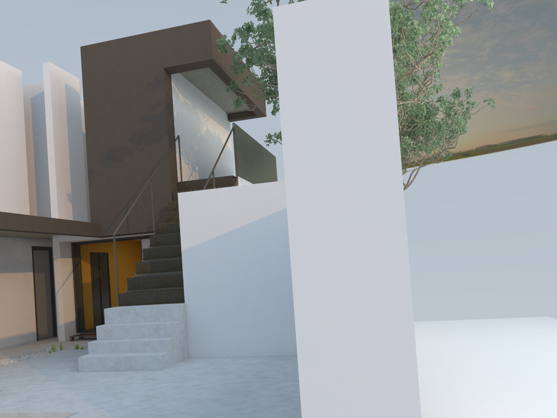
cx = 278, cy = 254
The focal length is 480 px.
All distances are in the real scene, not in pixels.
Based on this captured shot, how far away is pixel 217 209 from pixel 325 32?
178 inches

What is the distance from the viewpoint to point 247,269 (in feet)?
20.7

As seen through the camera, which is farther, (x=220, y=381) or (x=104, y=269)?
(x=104, y=269)

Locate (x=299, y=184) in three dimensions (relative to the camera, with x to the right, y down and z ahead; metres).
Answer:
(0.09, -0.30, 2.04)

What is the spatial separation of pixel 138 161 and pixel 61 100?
2.76 meters

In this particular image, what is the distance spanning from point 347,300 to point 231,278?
4476 mm

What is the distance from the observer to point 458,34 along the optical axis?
8.21m

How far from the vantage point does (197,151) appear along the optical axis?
10295mm

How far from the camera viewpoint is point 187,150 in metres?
9.80

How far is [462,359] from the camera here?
867 centimetres

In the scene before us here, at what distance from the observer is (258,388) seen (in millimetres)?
4529

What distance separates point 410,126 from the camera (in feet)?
45.5

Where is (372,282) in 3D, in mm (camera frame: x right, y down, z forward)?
(385, 113, 1958)

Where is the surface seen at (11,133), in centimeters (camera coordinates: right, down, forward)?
(-552, -249, 991)

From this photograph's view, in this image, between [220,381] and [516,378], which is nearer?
[220,381]

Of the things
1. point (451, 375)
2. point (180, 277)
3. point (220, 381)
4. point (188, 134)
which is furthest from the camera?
point (188, 134)

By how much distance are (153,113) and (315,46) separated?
7648 mm

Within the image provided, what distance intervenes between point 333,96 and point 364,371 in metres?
1.14

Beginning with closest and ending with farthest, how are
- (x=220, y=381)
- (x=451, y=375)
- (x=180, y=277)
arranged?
(x=220, y=381) → (x=180, y=277) → (x=451, y=375)

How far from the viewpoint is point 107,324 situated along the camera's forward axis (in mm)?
6560

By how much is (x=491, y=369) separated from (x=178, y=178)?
21.4 feet

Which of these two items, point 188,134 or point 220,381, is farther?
point 188,134

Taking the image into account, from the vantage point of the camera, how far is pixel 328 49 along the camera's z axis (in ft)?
6.61
